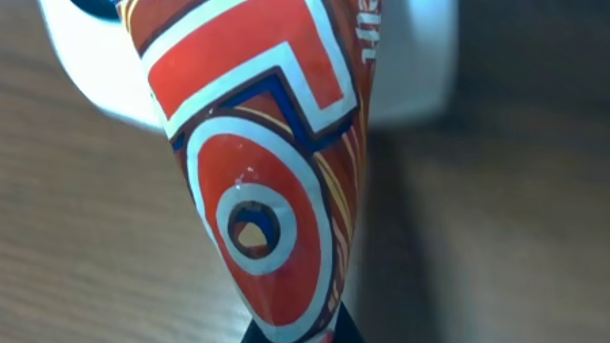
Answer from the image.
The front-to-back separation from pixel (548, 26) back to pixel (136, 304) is 3.7 centimetres.
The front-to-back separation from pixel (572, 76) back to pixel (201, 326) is 3.2 centimetres.
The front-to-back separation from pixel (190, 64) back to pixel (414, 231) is 7.8 centimetres.
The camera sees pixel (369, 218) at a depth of 14.5 centimetres.
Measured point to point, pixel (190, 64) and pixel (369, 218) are 9.4 centimetres apart.
